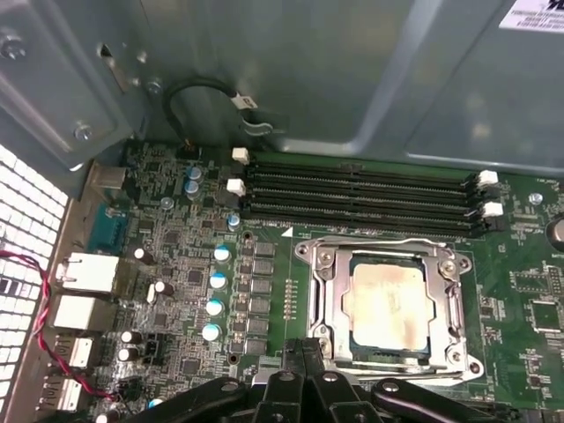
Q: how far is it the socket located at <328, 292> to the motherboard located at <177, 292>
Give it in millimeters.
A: 81 millimeters
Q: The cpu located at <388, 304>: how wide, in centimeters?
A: 5 centimeters
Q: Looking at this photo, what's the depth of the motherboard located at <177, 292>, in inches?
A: 7 inches
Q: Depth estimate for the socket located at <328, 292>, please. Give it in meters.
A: 0.19 meters
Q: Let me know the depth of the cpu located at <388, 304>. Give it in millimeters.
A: 183 millimeters
